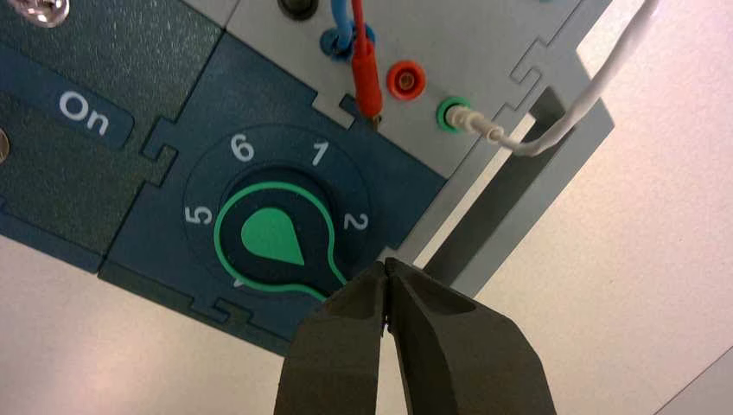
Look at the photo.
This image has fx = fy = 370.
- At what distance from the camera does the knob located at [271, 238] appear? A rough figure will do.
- 13 cm
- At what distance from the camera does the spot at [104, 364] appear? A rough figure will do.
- 26 cm
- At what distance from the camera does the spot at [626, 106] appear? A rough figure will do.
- 24 cm
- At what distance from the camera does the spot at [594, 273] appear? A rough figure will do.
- 28 cm
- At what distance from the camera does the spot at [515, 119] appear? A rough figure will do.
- 14 cm
